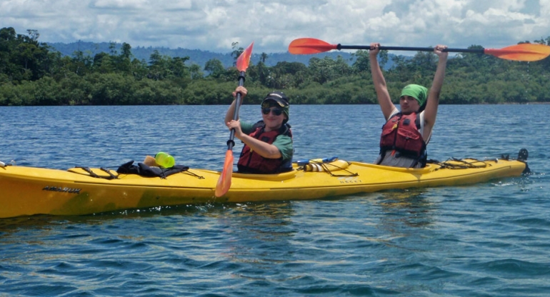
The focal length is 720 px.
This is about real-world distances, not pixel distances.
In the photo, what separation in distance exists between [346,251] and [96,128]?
19.1 metres

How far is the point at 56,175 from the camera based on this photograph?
6.39 meters

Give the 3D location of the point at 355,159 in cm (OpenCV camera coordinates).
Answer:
(142, 20, 1263)

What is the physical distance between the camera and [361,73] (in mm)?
77621

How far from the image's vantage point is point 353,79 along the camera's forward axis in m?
72.7

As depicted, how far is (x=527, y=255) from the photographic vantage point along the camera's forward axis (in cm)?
516

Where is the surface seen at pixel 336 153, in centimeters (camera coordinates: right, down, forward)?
(119, 10, 1396)

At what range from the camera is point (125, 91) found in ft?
194

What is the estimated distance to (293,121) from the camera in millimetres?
31004

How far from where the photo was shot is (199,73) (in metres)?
78.6

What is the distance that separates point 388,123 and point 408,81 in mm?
64982

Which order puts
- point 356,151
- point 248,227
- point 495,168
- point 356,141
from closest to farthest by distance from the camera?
point 248,227 < point 495,168 < point 356,151 < point 356,141

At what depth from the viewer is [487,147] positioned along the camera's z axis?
15.2 metres

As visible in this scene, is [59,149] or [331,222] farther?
[59,149]

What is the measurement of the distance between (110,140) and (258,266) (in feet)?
44.7

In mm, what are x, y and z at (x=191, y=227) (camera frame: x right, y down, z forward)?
(-726, 682, 6184)

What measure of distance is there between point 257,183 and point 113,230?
177 cm

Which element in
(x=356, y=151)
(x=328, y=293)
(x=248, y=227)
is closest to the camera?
(x=328, y=293)

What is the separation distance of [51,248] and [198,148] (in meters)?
9.55

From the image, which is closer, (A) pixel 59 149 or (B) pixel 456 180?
(B) pixel 456 180

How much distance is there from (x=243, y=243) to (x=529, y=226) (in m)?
2.52

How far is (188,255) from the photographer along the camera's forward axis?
5189mm

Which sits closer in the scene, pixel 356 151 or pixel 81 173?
pixel 81 173
